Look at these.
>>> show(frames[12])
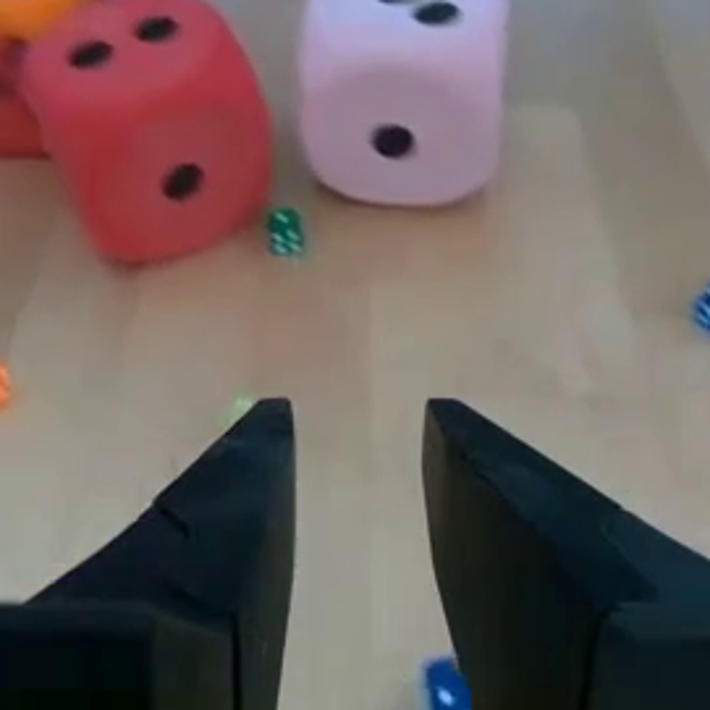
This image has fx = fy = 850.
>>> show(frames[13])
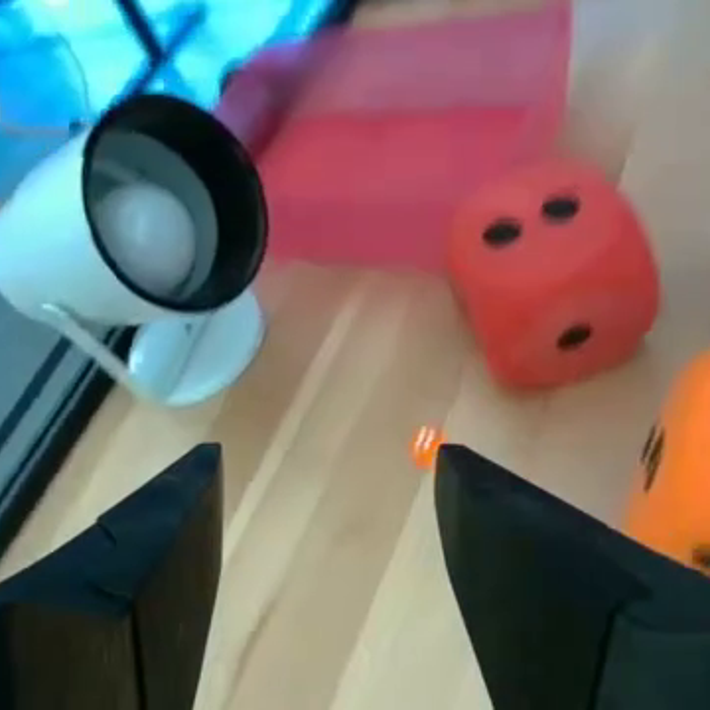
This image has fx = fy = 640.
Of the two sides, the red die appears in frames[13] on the right.
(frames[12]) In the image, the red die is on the left.
